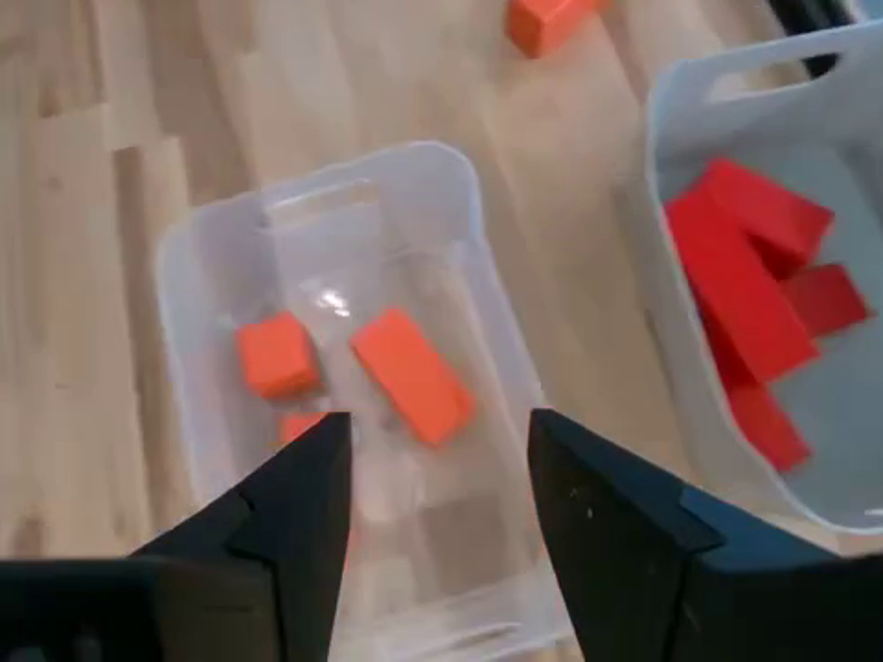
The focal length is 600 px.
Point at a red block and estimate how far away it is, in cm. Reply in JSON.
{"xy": [823, 293], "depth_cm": 28.6}
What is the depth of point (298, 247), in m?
0.302
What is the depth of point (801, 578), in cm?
4.5
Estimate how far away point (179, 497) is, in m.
0.302
